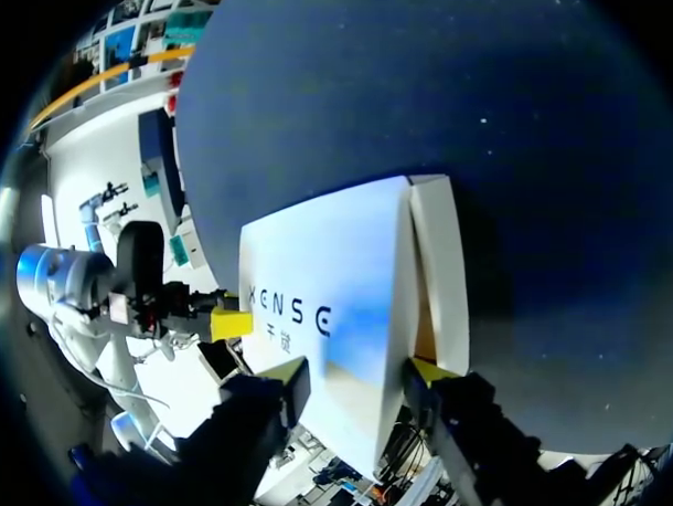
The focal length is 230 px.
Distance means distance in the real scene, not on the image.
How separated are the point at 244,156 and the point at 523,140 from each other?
0.28 m

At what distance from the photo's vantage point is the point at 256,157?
232 mm

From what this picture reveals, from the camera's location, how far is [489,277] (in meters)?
0.11

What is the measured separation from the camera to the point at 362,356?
0.336 feet

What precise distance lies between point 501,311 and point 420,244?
7.4cm

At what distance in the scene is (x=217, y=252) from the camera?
50.4 centimetres

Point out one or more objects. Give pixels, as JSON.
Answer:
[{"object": "lid", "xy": [328, 285]}]

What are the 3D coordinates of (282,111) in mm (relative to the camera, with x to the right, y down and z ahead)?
(-50, -128, 177)

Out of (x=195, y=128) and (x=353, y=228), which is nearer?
(x=353, y=228)

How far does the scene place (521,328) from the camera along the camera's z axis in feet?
0.33

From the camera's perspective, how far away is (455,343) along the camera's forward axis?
4.28 inches

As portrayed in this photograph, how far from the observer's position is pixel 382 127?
0.12 metres

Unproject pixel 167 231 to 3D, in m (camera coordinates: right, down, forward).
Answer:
(-2.227, -0.327, 2.432)

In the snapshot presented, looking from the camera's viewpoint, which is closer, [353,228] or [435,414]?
[435,414]

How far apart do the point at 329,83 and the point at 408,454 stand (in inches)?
66.89

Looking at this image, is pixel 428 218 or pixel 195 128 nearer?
pixel 428 218

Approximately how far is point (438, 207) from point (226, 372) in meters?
2.06

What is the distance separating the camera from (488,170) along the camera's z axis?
9.2 centimetres
